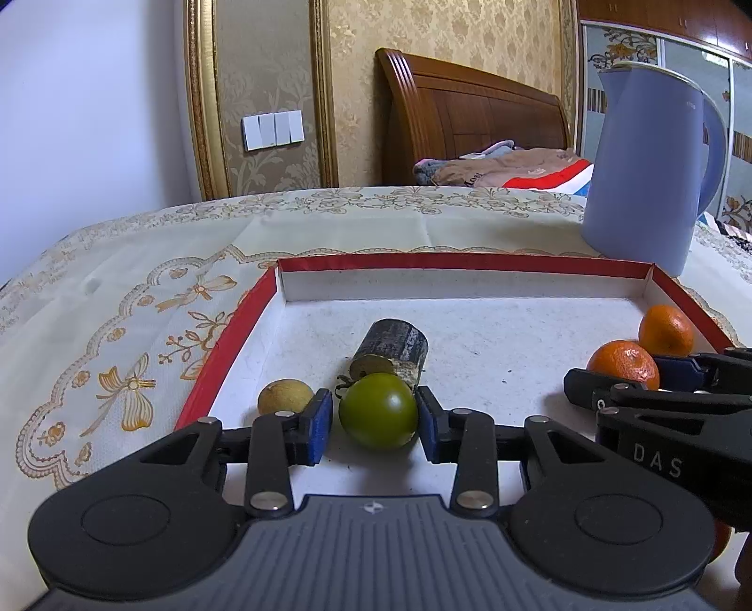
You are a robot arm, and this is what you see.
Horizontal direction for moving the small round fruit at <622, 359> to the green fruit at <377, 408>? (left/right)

left

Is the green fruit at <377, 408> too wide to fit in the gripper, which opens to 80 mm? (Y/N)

N.

